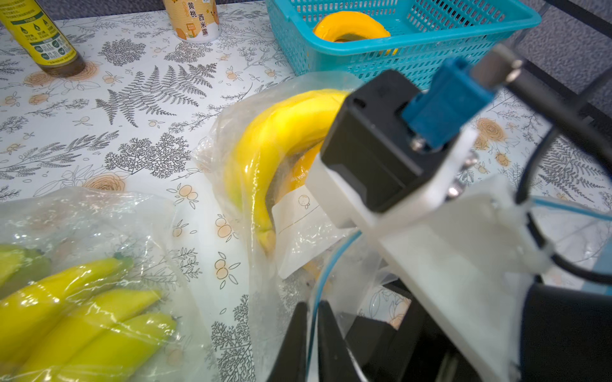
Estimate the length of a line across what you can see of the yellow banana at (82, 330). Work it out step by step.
Real size ≈ 2.1 cm
Edges: (70, 312), (90, 341)
Size in the image = √((90 − 70)² + (341 − 312)²) = 35 px
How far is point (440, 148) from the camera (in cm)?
6.2
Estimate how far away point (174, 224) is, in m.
0.206
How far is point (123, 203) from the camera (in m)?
0.208
